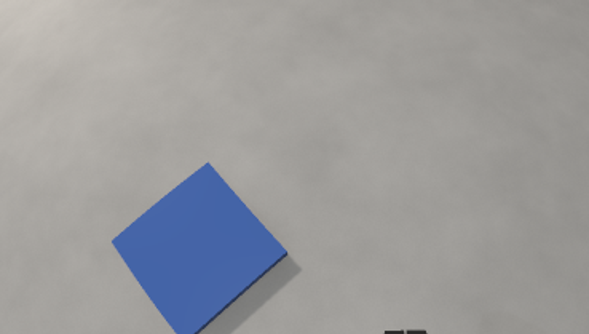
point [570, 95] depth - 0.254 m
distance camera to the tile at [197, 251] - 0.209 m
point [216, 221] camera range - 0.216 m
